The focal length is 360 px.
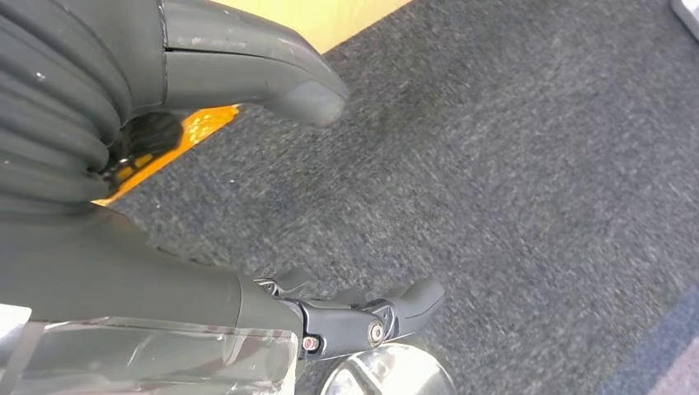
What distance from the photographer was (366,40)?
85.9cm

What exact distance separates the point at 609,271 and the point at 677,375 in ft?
0.89

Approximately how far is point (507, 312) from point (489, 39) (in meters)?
0.67

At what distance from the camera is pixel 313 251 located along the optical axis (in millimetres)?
767

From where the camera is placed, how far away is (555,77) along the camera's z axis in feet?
2.98

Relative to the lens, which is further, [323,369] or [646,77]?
[646,77]

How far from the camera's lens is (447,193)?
820mm

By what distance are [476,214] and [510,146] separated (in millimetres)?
194

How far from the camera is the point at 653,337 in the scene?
813mm

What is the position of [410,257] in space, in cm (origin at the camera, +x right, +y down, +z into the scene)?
(13.8, 12.0, 78.5)

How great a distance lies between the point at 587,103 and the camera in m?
0.91

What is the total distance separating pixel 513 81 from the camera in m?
0.89

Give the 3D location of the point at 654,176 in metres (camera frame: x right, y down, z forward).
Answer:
(0.778, -0.067, 0.892)

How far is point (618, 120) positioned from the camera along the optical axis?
0.91 m

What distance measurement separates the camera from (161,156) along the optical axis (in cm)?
74.8

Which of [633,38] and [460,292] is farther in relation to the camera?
[633,38]

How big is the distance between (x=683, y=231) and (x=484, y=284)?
54.8 cm

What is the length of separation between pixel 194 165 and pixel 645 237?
107.3 centimetres

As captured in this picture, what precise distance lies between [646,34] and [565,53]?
0.27 metres

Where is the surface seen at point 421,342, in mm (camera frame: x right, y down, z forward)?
(157, 299, 754)
